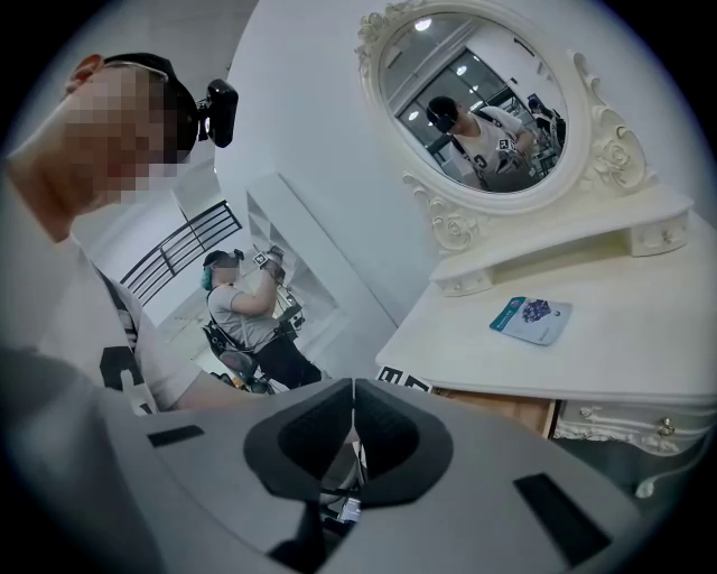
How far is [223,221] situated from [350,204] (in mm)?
3284

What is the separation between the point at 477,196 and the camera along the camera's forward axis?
369 millimetres

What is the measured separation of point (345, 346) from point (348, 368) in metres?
0.144

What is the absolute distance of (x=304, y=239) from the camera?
1016 mm

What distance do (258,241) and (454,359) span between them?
1.780 meters

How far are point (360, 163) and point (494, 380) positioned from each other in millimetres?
806

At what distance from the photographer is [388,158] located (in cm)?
50.2

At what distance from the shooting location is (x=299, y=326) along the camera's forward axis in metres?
2.167

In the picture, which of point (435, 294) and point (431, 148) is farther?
point (435, 294)

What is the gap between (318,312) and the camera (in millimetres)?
1791

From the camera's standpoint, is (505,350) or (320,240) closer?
(505,350)

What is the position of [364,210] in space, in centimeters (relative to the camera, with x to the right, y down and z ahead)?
(4.1, -40.2, 75.4)

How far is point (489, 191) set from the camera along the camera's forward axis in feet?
1.171

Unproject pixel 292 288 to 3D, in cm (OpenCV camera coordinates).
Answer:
(-64.7, -6.3, 167.7)

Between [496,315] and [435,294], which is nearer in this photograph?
[496,315]

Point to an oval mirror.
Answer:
(481, 101)

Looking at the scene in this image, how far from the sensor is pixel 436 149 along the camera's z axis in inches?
15.25

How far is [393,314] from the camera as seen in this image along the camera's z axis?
1.157m
